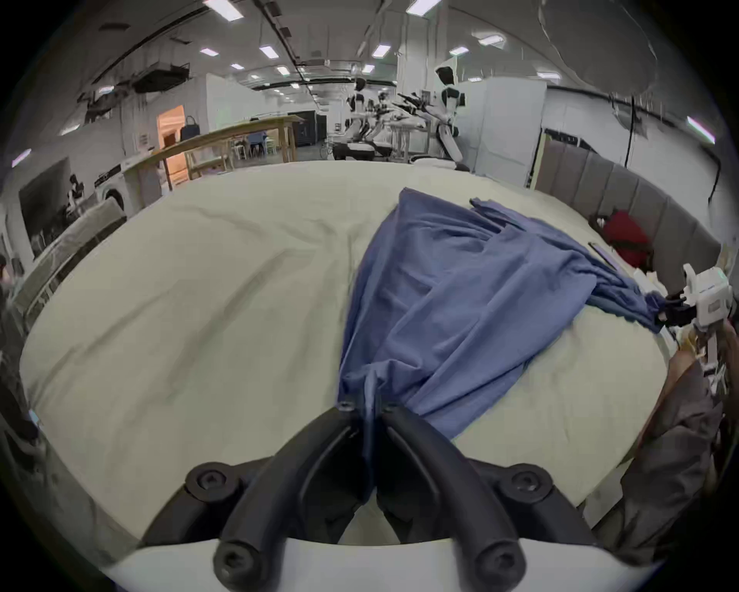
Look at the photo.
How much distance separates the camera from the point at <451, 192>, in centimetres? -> The point at <451, 192> sits about 53.0 centimetres away.
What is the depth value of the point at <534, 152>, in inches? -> Roughly 67.9 inches.
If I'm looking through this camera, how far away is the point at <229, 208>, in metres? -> Around 0.372 metres.
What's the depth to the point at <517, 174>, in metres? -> 2.102 metres or so.
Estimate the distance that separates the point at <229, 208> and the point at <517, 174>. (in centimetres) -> approx 310.2 centimetres
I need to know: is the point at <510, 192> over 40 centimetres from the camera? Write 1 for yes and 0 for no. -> 1
